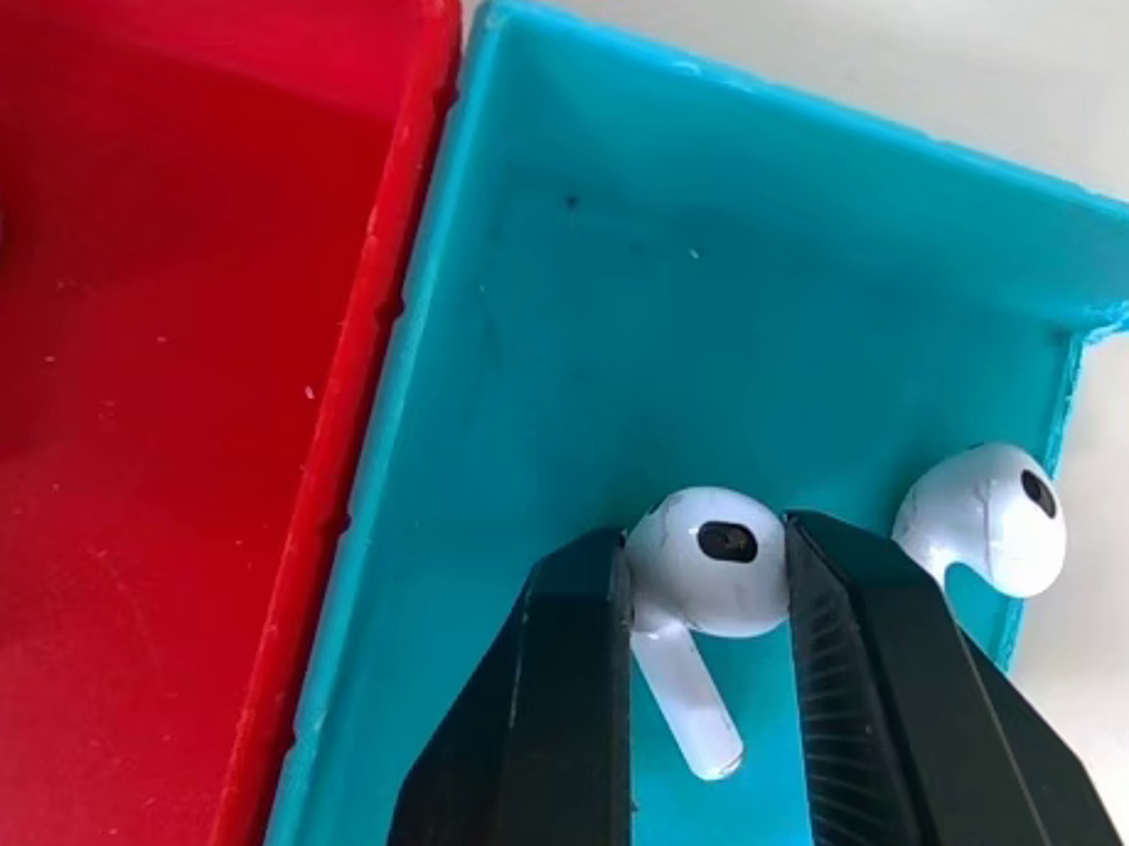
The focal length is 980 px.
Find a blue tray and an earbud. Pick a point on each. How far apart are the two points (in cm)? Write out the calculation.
Blue tray: at (694, 271), depth ≈ 11.9 cm
Earbud: at (704, 554), depth ≈ 9.9 cm
Offset across the image ≈ 3.3 cm
Depth offset = 11.9 - 9.9 = 2.0 cm
Distance = √(offset across the image² + depth offset²) = √(3.3² + 2.0²) = 3.9 cm
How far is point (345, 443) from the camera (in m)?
0.09
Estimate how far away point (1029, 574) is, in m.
0.12
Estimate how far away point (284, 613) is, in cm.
8.6
